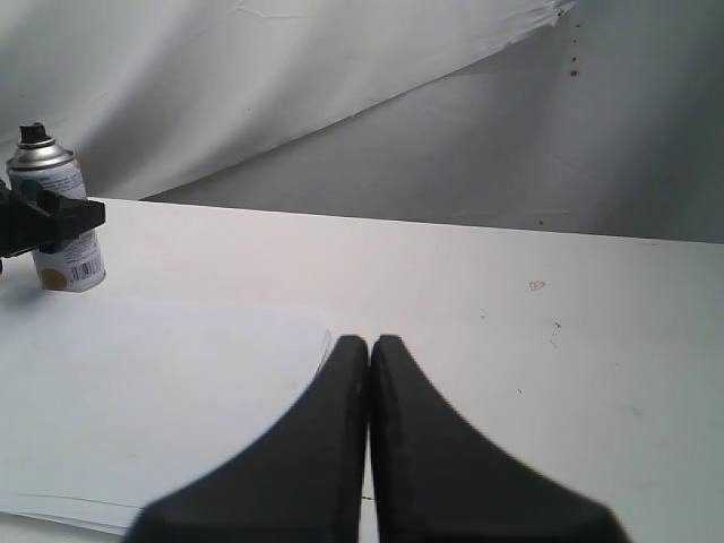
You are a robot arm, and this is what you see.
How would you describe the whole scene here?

A white tabletop with a few small marks stretches across the view, with a pale sheet or board lying on its left side and a wrinkled white-grey covering hanging behind it. A spray can is on the left beside a black gripper-like part. Two dark, pointed jaws reach in from the bottom edge.

what is distance between the point located at (147, 395) and the can located at (48, 179)
Measure in centimetres. Just the number.

21.0

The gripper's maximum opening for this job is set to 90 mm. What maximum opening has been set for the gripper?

90 mm

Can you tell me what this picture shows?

A spray can with a black top is at the left of a mostly bare white surface, with a dark gripper part next to it and the camera's own dark gripper jaws at the bottom.

Determine whether the can located at (48, 179) is positioned farther from the camera than the point located at (147, 395). Reply YES or NO.

YES

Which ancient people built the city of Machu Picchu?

The Inca

